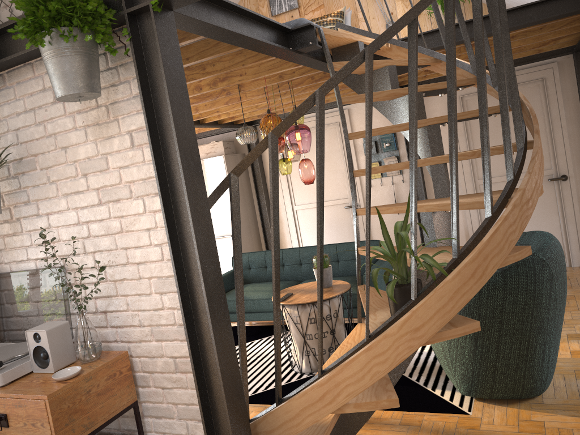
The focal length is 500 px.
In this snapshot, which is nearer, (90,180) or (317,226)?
(317,226)

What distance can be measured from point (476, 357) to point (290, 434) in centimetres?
145

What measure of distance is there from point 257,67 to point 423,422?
2694 millimetres

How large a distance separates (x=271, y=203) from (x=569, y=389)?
2380mm

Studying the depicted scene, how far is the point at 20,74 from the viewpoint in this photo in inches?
93.8

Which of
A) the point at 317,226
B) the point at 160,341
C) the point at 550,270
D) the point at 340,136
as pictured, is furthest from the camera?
the point at 340,136

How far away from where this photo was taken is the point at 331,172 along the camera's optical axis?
268 inches

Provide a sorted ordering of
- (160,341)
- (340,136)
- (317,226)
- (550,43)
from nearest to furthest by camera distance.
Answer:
(317,226) → (160,341) → (550,43) → (340,136)

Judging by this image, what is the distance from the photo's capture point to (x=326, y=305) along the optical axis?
3925 millimetres

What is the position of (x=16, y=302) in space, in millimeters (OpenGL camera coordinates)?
(-1394, -544, -2560)

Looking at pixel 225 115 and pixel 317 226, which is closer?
pixel 317 226

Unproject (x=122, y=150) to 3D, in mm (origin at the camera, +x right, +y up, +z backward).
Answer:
(-729, 199, -2178)

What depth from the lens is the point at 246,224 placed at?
23.3 ft

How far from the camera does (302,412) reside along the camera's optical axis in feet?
6.84

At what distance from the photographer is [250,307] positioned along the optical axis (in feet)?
17.0

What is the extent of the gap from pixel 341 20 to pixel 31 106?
175 inches

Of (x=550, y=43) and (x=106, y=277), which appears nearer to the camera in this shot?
(x=106, y=277)

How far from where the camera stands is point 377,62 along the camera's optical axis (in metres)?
3.30

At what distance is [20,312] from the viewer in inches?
100

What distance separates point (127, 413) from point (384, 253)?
141 cm

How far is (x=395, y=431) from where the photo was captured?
298 centimetres

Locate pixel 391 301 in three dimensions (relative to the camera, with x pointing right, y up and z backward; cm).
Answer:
(45, -46, -221)

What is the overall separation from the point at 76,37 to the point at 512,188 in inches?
76.2
